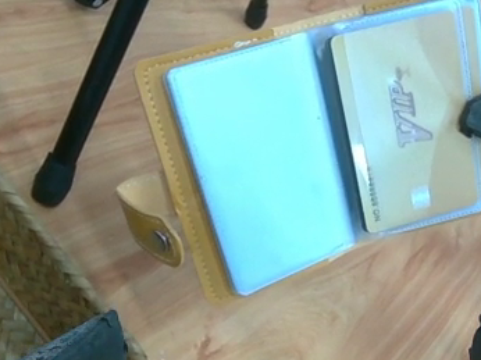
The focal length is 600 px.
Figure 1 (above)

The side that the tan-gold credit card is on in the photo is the right.
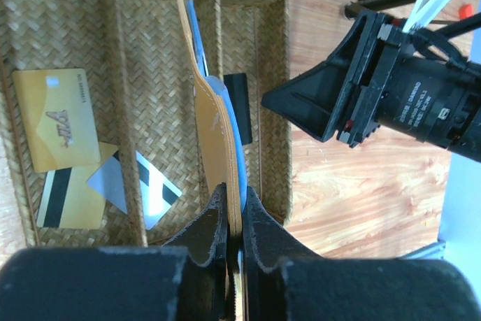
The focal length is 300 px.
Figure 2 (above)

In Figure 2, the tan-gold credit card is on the left.
